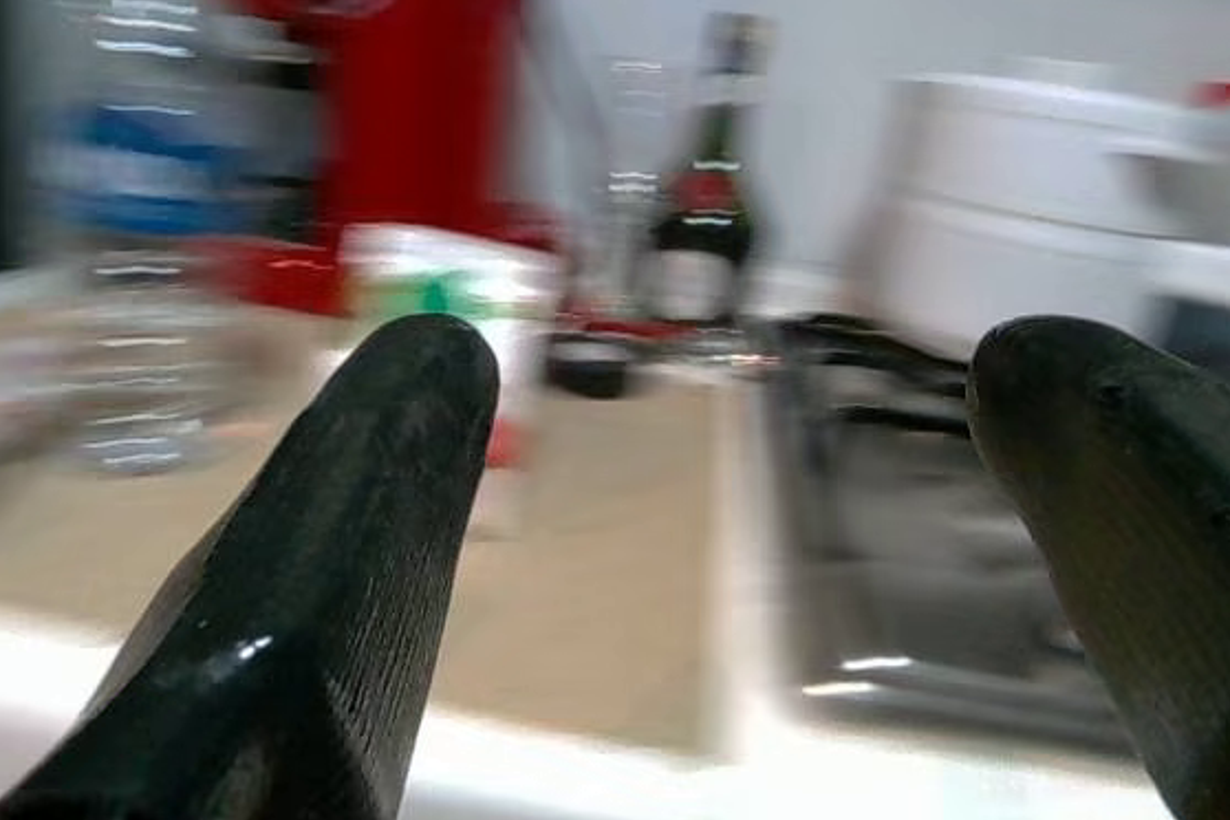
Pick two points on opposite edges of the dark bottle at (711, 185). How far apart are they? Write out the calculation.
True span ≈ 23.3 cm
Edges: (689, 322), (740, 16)
Apparent span = √((740 − 689)² + (322 − 16)²) = 310 px
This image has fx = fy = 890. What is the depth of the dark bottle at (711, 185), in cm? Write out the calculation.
Distance from the camera = focal length × true span / apparent span = 890 × 23.3 / 310 = 66.9 cm
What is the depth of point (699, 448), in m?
0.44
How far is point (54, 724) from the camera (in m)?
0.23
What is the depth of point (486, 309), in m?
0.33
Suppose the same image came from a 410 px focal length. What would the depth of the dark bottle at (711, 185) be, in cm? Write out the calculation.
Distance from the camera = focal length × true span / apparent span = 410 × 23.3 / 310 = 30.8 cm
